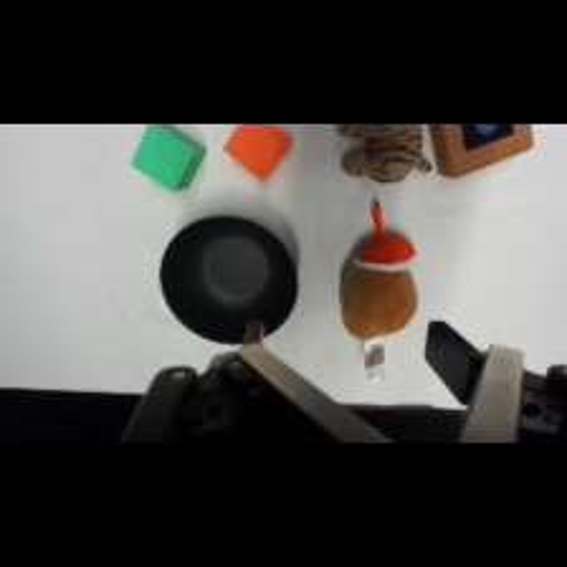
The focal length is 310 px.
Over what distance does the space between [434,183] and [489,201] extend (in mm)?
77

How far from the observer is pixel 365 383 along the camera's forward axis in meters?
0.511

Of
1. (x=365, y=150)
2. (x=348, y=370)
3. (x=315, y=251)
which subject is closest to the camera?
(x=365, y=150)

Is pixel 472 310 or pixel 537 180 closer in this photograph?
pixel 537 180

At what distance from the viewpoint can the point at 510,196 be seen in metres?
0.389

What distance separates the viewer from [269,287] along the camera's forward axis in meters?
0.445

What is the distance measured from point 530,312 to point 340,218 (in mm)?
317

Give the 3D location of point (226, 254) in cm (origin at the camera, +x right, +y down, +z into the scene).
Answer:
(-8.2, -4.7, 43.3)

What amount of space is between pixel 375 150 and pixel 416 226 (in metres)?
0.118

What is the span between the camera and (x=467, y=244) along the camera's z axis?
415 millimetres

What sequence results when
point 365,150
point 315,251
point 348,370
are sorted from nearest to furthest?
point 365,150 < point 315,251 < point 348,370

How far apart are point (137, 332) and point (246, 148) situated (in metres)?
0.334

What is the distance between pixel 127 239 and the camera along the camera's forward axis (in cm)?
43.3

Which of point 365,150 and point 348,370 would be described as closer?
point 365,150

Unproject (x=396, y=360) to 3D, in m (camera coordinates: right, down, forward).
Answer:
(0.179, 0.118, 0.491)

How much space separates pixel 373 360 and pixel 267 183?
0.313 meters

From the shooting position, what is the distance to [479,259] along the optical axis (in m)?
0.423

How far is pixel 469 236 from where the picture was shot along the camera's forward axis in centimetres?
41.1

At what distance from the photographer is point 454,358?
12.5 cm

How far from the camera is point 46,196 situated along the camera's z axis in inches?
16.31

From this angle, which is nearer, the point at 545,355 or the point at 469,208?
the point at 469,208

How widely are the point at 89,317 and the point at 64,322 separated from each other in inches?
1.79

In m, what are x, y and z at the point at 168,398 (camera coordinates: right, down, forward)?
(-0.034, 0.033, 0.090)
